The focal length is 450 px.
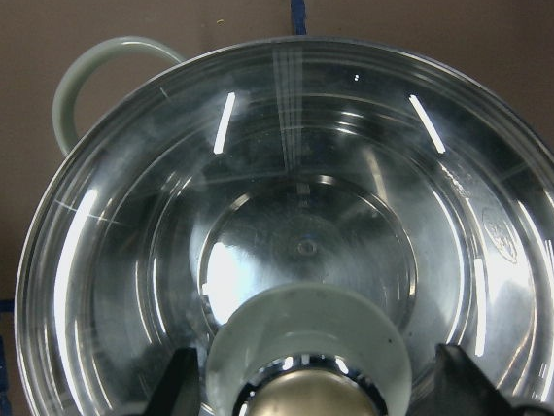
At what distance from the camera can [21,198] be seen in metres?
0.33

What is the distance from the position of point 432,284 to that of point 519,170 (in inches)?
4.45

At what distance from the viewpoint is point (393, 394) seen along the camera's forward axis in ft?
0.48

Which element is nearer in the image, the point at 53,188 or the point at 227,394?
the point at 227,394

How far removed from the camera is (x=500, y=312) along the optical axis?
22.7cm

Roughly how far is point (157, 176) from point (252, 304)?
9.5 centimetres

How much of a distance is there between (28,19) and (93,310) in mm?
225

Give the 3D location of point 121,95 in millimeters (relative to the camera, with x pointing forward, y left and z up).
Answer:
(313, 109, 78)

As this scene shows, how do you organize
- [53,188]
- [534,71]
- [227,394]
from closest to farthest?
1. [227,394]
2. [53,188]
3. [534,71]

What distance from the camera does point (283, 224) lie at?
0.28 meters

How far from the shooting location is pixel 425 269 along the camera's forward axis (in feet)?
0.90

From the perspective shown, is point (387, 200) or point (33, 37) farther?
point (33, 37)

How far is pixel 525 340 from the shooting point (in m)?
0.20

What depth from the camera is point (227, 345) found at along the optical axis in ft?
0.50

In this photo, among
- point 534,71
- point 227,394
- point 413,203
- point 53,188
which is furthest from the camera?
point 534,71

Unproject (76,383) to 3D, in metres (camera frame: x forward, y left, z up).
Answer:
(0.201, 0.088, -0.077)

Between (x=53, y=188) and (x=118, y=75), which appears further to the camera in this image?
(x=118, y=75)

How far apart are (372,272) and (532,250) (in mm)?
105

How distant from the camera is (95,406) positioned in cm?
20.5

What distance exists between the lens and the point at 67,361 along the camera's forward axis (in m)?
0.20

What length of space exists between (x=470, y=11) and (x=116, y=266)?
0.27 metres

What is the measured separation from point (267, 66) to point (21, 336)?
0.495ft

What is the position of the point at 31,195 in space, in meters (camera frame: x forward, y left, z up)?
(0.328, 0.178, 0.009)
